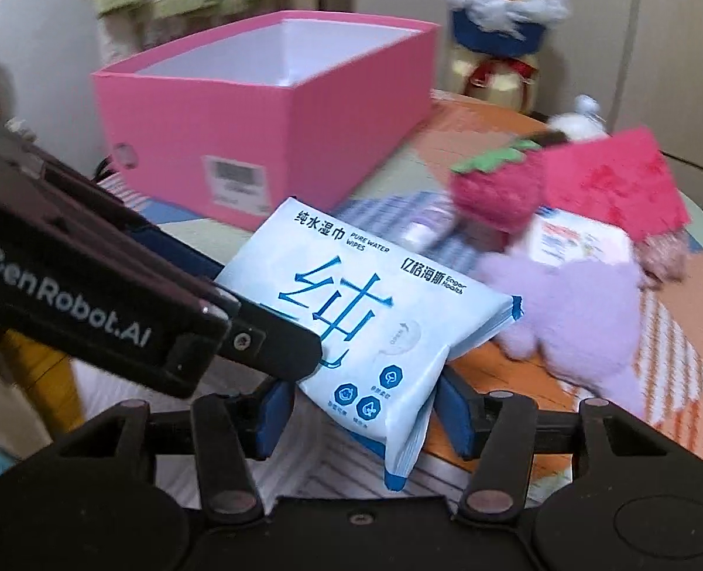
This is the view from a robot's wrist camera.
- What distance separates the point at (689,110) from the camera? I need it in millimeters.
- 762 millimeters.
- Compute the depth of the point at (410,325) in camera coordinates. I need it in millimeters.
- 138 millimeters.
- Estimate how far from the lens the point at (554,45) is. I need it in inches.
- 33.1 inches.
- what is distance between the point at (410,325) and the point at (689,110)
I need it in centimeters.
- 110.9 centimeters.
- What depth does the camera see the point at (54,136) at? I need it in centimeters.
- 127.0 centimeters.
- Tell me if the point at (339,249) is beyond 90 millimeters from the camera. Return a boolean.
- True
